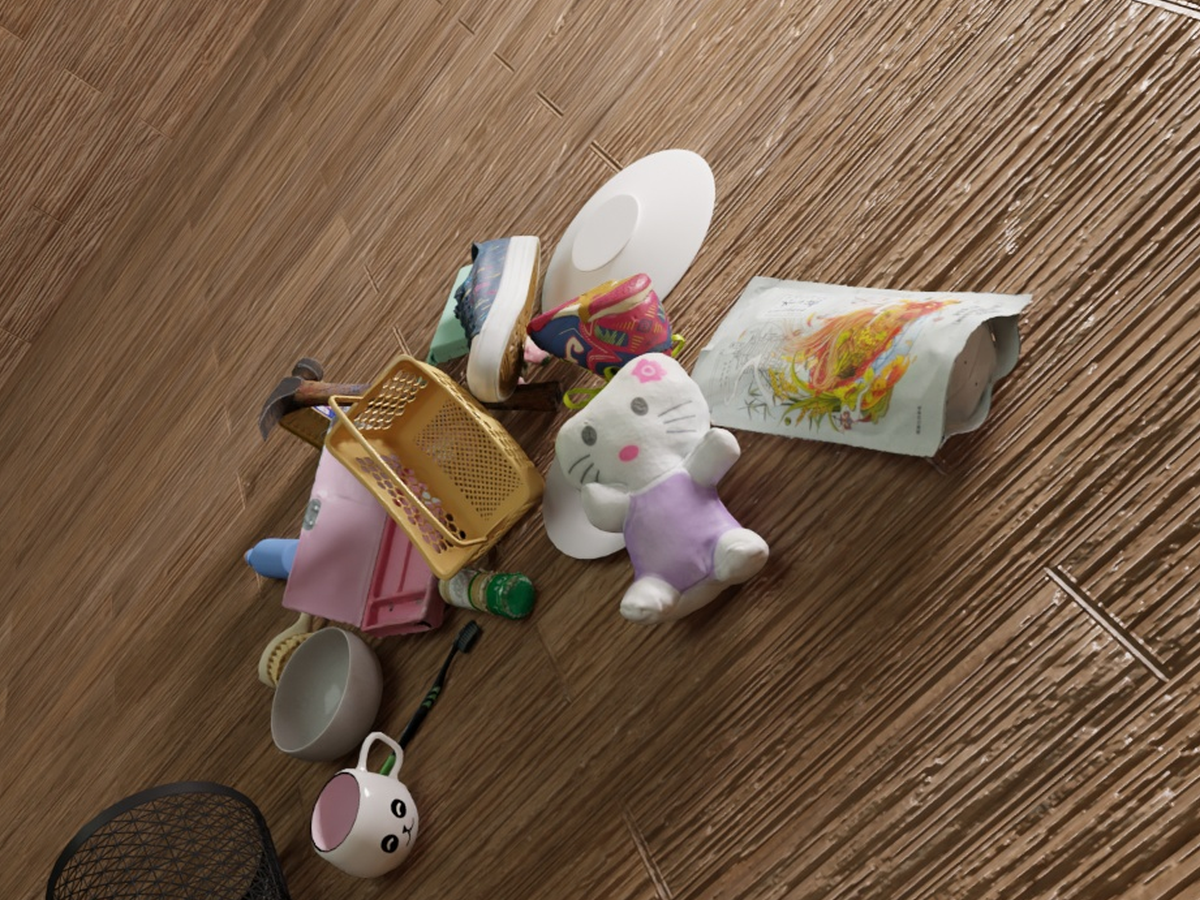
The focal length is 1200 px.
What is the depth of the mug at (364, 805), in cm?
106.1
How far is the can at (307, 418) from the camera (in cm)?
148.9
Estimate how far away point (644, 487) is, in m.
0.886
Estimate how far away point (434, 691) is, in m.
1.112
